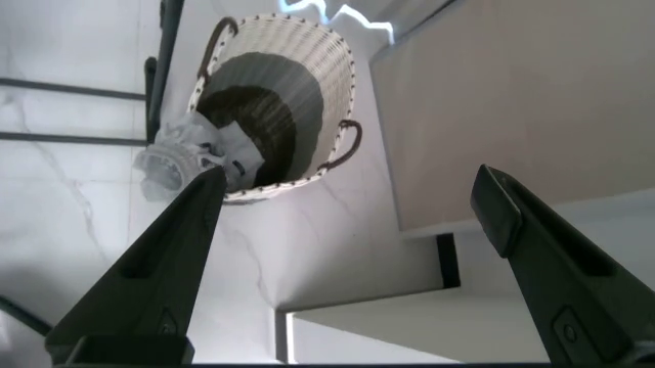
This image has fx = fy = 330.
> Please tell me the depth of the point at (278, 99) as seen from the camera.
40.9 inches
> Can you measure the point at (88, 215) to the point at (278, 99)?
24.1 inches
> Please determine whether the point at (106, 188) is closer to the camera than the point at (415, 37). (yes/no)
yes
